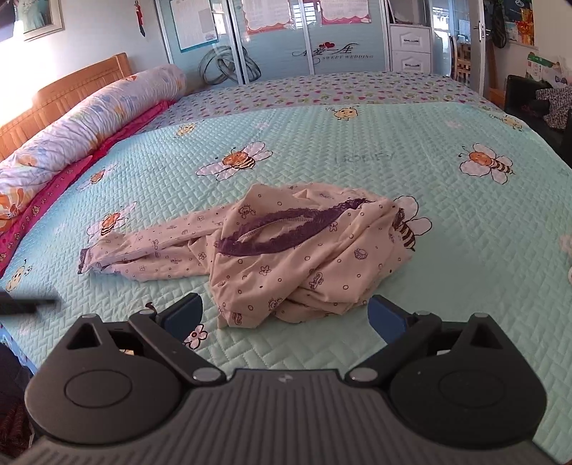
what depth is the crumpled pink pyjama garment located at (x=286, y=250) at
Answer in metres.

0.271 metres

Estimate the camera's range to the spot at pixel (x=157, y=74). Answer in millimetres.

1161 millimetres

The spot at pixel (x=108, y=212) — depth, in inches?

21.0 inches

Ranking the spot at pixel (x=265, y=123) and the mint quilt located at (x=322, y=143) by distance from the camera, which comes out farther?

the spot at pixel (x=265, y=123)

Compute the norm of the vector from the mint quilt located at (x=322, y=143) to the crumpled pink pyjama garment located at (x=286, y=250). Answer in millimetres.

382 millimetres

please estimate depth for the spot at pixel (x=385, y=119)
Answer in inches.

25.1 inches

